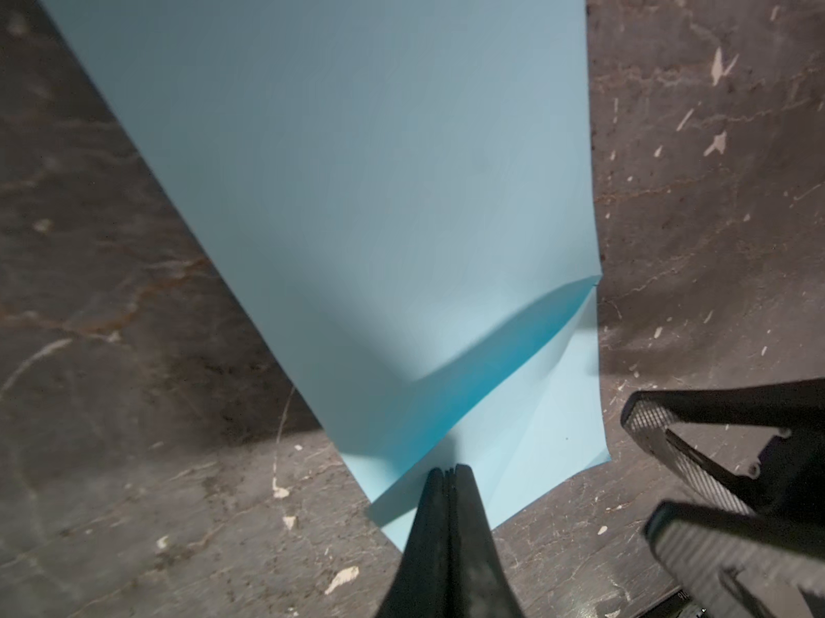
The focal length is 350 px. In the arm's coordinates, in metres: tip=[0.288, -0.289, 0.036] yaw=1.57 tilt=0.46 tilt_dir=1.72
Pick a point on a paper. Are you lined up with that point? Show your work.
Paper: pixel (363, 142)
Spot straight below the gripper: (417, 434)
Gap right in the picture ≈ -0.010 m
Gap up in the picture ≈ 0.082 m
Picture right, in the arm's axes = (cos(yaw), sin(yaw)) = (cos(1.57), sin(1.57)) = (0.001, 1.000)
Picture up, in the arm's axes = (-sin(yaw), cos(yaw)) = (-1.000, 0.001)
Move = gap right × picture right + gap up × picture up = -0.010 × (0.001, 1.000) + 0.082 × (-1.000, 0.001) = (-0.082, -0.010) m
New position = tip + move = (0.288, -0.289) + (-0.082, -0.010) = (0.206, -0.299) m
Length of the move = √((-0.082)² + (-0.010)²) = 0.083 m
Lined up (within 0.02 m)? 0.083 ≥ 0.02, so no
